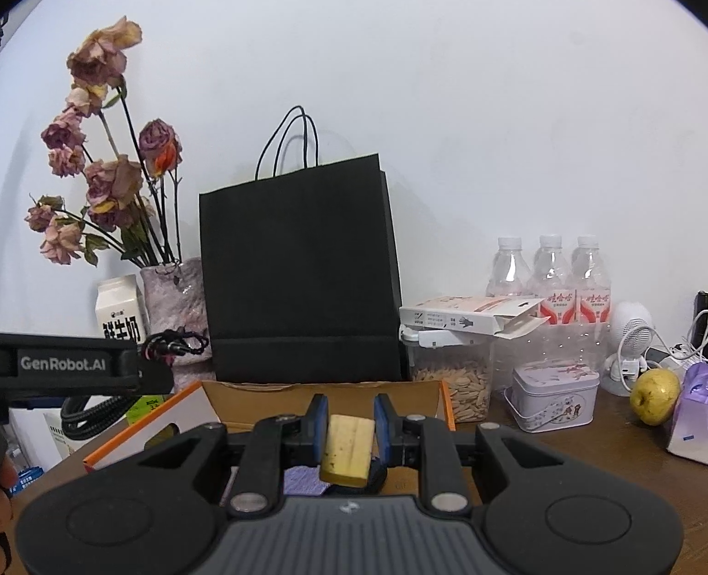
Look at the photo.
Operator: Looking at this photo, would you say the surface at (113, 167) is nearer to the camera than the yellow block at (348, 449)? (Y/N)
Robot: N
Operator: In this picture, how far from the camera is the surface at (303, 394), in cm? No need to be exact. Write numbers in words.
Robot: forty centimetres
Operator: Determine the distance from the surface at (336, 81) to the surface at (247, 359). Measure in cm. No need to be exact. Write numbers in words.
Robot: forty-three centimetres
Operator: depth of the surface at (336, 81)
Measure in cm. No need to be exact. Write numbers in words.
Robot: forty-six centimetres
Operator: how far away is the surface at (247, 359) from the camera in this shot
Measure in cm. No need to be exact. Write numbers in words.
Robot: forty-two centimetres
